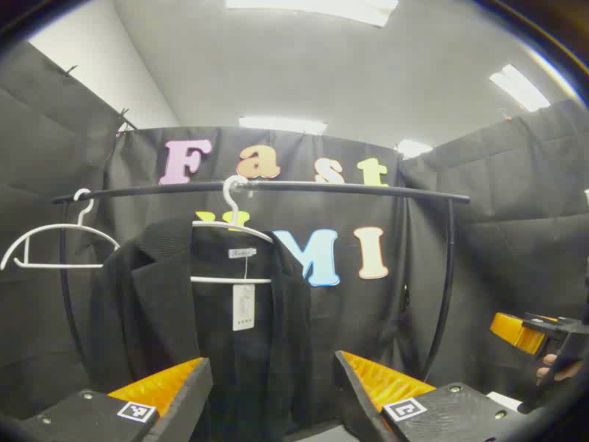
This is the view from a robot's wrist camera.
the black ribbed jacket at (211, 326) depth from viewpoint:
33.5 centimeters
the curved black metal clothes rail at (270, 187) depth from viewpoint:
40.2 centimeters
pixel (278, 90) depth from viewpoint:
240.3 centimeters
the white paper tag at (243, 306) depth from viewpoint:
39.0 centimeters
